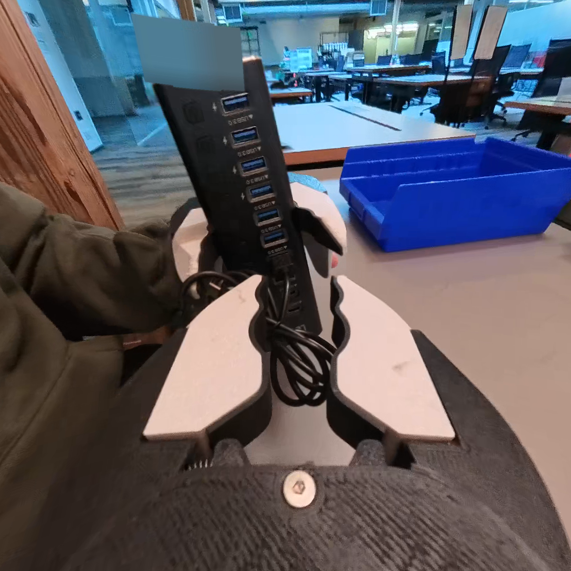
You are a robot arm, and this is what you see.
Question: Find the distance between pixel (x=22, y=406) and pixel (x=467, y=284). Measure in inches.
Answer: 17.7 inches

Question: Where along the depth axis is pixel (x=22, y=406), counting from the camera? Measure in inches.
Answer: 8.2 inches

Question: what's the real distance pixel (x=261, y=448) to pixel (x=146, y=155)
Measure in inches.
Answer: 199.3 inches

